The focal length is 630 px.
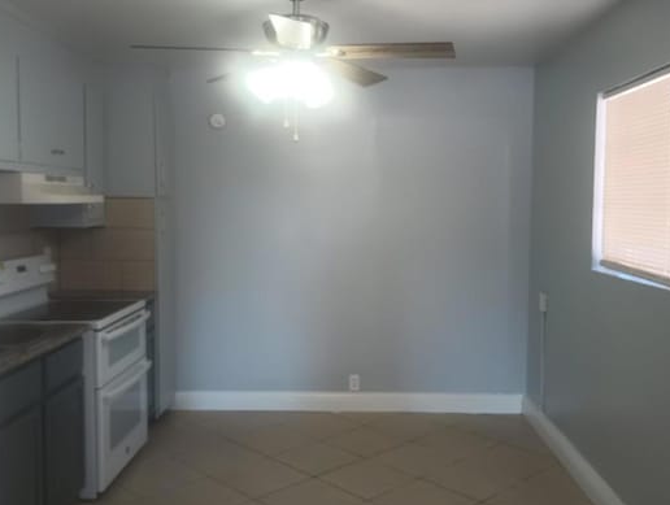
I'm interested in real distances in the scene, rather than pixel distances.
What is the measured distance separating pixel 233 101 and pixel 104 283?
60.6 inches

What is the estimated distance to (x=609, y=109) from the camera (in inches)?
125

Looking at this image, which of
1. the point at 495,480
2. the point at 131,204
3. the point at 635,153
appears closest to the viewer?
the point at 635,153

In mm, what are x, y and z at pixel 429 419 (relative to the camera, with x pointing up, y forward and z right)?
(-1183, 4442, 665)

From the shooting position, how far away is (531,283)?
4.42m

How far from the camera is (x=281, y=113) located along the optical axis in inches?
176

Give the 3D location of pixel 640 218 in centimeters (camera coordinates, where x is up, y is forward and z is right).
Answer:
(15, 282, 138)

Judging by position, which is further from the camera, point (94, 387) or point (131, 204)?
point (131, 204)

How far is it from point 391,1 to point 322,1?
317mm

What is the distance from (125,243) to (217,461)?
154 centimetres

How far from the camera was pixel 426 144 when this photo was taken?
4.45 metres

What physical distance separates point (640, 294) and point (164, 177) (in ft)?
9.94

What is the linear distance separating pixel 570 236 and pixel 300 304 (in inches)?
75.2

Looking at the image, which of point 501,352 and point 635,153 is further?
point 501,352

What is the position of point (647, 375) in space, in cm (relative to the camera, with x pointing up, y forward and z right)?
(-53, 267, 133)

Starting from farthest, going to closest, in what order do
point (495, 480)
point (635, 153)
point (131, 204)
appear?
point (131, 204) > point (495, 480) > point (635, 153)

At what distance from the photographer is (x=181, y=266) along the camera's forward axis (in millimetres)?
4559

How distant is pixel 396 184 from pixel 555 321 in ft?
4.65

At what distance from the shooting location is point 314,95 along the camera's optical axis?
2.68 m

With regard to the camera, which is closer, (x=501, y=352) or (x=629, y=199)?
(x=629, y=199)

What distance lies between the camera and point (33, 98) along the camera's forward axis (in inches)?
127

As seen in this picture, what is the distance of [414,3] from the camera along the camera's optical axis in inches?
115

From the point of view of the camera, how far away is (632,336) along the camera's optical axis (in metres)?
2.82
